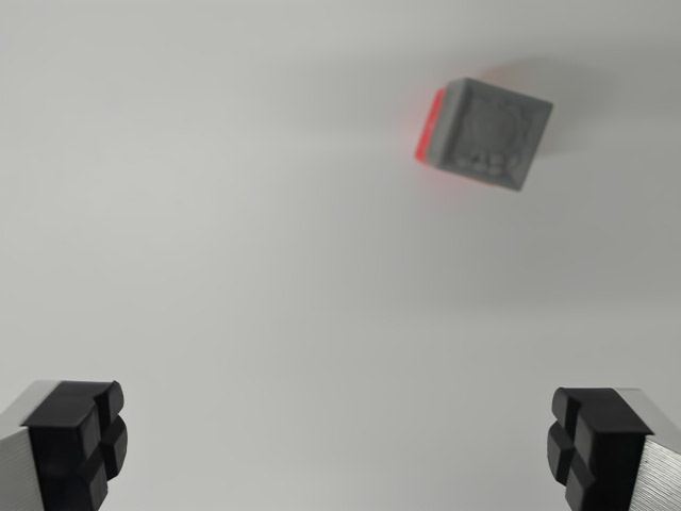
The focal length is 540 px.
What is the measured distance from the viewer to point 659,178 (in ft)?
1.42

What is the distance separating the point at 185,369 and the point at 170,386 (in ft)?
0.07

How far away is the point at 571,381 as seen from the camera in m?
0.48

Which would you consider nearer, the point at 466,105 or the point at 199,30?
the point at 466,105

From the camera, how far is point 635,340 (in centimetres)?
47.0

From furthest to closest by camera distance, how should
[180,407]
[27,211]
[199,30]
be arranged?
[180,407], [27,211], [199,30]

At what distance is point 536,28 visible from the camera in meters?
0.41

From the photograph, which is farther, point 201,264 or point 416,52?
point 201,264

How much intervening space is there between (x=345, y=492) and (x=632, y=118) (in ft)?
1.33

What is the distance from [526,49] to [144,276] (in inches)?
13.90

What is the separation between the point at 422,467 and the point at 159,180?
345mm

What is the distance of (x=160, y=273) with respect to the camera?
0.45m

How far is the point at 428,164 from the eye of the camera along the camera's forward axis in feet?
1.17

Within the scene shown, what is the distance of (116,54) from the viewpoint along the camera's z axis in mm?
409

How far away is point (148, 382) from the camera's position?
47.8cm

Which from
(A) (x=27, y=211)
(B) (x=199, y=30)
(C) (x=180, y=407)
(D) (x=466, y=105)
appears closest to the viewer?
(D) (x=466, y=105)

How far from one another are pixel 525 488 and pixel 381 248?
27.0 centimetres

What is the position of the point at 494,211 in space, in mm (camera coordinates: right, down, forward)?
(119, -38, 440)

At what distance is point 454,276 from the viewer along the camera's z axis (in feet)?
1.49

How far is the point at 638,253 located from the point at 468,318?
149mm

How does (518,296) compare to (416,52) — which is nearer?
(416,52)

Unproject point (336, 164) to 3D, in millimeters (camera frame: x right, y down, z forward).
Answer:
(-10, -74, 430)

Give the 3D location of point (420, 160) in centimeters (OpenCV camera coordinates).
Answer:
(5.3, -7.2, 39.7)
